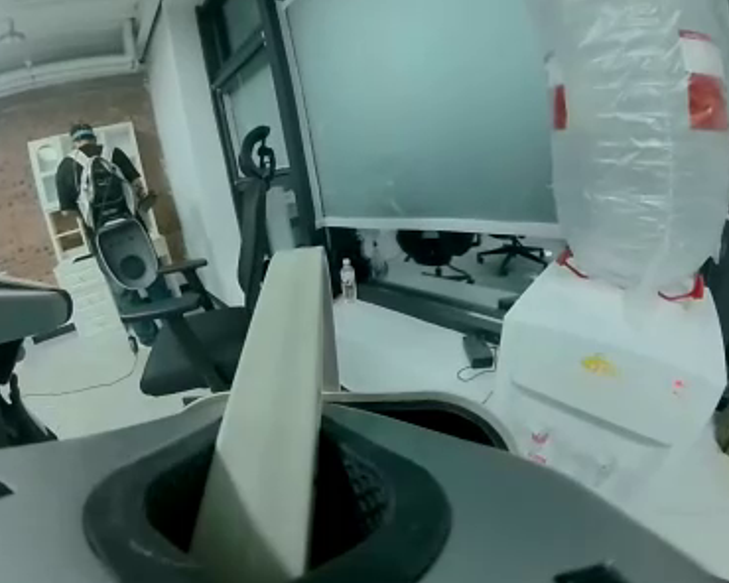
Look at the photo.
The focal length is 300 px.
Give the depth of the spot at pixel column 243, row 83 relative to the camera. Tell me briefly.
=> Around 162.5 cm.
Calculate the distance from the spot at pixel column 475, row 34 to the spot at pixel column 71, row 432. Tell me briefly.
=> ~252.1 cm
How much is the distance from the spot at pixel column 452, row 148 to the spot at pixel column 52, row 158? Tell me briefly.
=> Roughly 309.3 cm.
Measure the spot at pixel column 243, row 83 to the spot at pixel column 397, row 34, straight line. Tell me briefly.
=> 126.7 cm or so.
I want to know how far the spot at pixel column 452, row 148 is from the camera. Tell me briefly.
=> Depth: 102.8 cm.
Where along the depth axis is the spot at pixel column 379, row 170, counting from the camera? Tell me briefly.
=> It's about 127.9 cm away.
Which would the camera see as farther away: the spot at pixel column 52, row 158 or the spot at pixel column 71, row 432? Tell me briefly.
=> The spot at pixel column 52, row 158 is deeper.
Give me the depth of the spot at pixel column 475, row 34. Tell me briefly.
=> It's about 78.0 cm away.
